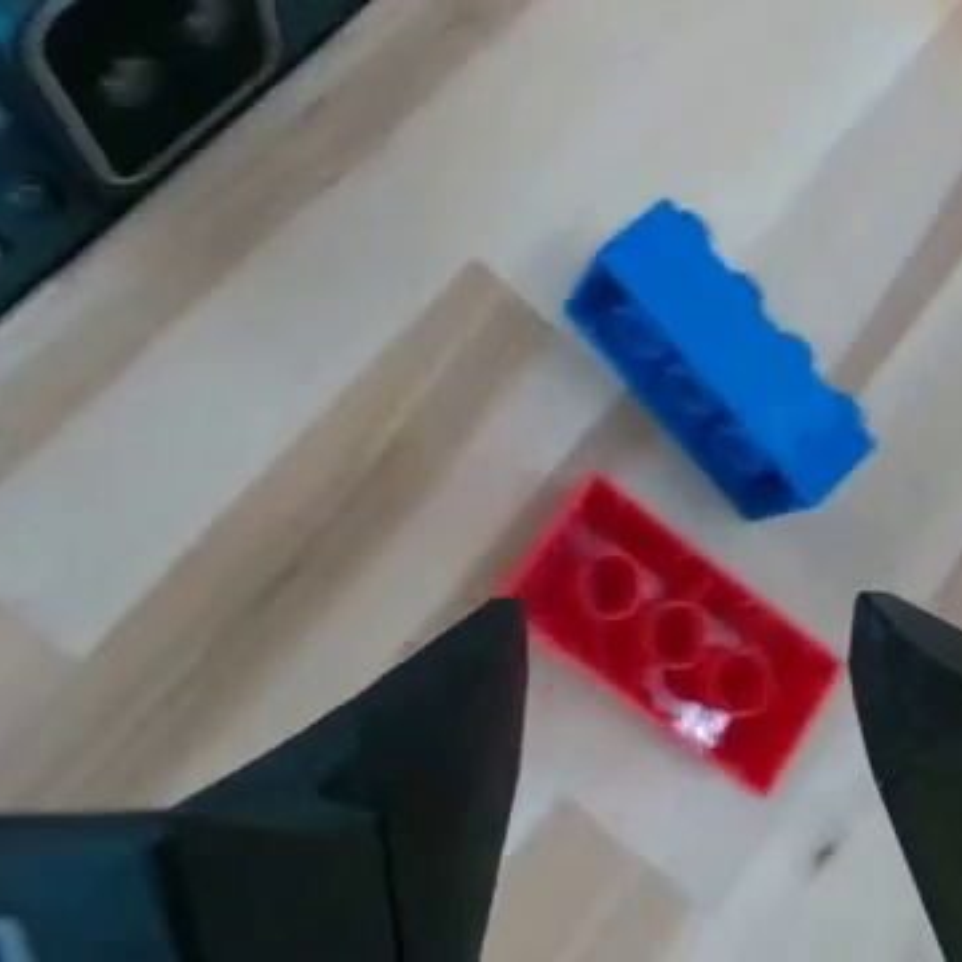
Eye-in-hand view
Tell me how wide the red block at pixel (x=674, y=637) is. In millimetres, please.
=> Looks like 30 millimetres.
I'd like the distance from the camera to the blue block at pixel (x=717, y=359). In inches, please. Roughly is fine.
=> That's 6 inches.
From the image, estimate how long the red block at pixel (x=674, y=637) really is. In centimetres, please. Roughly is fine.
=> Roughly 6 centimetres at its longest.
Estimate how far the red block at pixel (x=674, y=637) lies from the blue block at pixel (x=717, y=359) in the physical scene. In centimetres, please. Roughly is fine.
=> They're about 5 centimetres apart.
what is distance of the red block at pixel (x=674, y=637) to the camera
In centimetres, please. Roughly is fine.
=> That's 17 centimetres.
